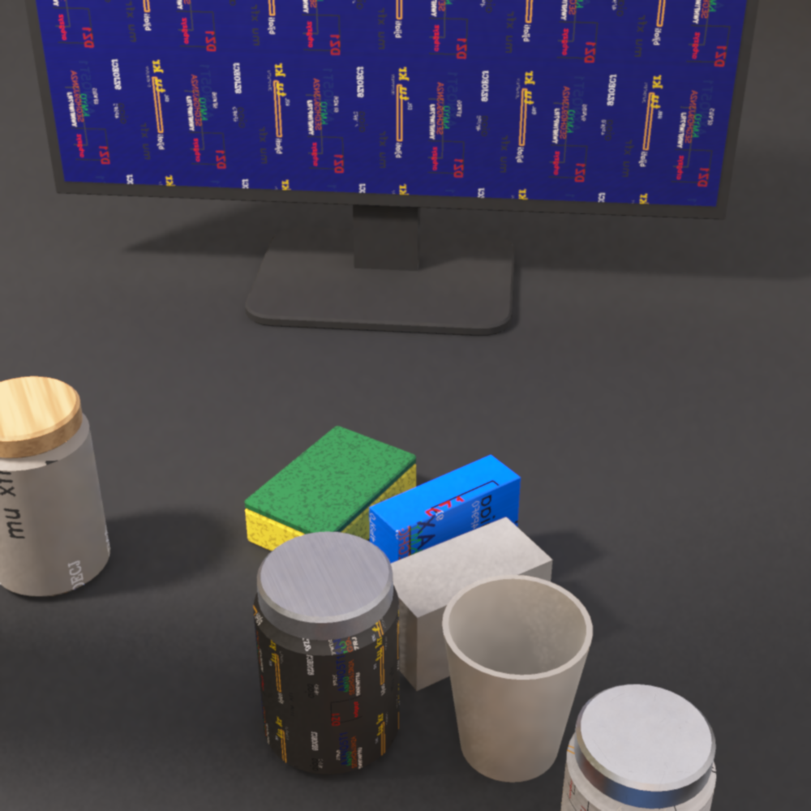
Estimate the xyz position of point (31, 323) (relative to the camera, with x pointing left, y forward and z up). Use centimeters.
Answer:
(30.6, 102.6, 6.7)

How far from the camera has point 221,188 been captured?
1045 mm

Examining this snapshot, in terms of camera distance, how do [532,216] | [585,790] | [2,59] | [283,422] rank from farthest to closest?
[2,59]
[532,216]
[283,422]
[585,790]

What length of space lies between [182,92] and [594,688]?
0.58 metres

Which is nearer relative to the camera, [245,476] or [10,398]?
[10,398]

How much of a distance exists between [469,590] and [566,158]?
480 millimetres

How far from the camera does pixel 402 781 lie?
2.090 ft

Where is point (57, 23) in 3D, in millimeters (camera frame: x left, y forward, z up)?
(272, 980, 298)

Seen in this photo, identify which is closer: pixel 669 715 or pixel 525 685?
pixel 669 715

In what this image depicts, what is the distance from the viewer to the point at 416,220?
1.05 metres

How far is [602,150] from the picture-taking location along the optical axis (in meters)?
1.00

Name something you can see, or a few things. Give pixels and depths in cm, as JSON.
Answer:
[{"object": "jar", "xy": [328, 652], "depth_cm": 58.8}]

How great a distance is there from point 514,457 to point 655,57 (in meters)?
0.33

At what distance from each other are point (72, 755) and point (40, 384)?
212mm

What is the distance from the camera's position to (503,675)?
0.58 m

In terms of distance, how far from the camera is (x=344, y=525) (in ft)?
2.49

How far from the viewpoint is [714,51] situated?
0.94m

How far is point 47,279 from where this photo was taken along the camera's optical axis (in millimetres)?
1090
